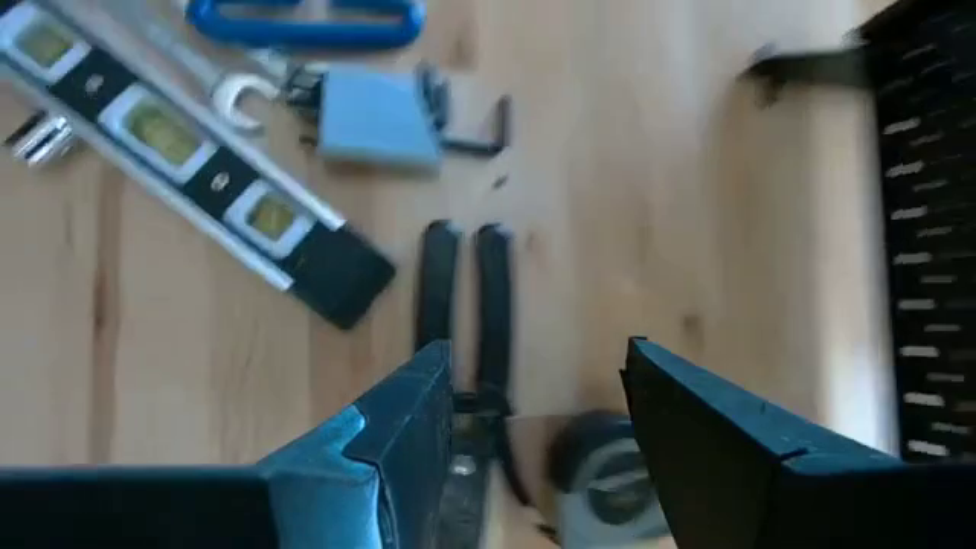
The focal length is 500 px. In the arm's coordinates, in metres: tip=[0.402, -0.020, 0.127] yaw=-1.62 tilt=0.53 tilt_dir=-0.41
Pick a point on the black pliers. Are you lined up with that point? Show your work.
Black pliers: pixel (493, 310)
Spot straight below the gripper: (461, 350)
Offset right in the image ≈ 0.013 m
Offset up in the image ≈ 0.020 m
Image right, in the arm's axes = (cos(yaw), sin(yaw)) = (cos(-1.62), sin(-1.62)) = (-0.049, -0.999)
Image up, in the arm's axes = (-sin(yaw), cos(yaw)) = (0.999, -0.049)
Move = offset right · image right + offset up · image up = 0.013 · (-0.049, -0.999) + 0.020 · (0.999, -0.049) = (0.019, -0.014) m
Goal = tip + move = (0.402, -0.020) + (0.019, -0.014) = (0.421, -0.034) m
Distance to move = √(0.019² + (-0.014)²) = 0.024 m
Lined up (within 0.02 m)? 0.024 ≥ 0.02, so no
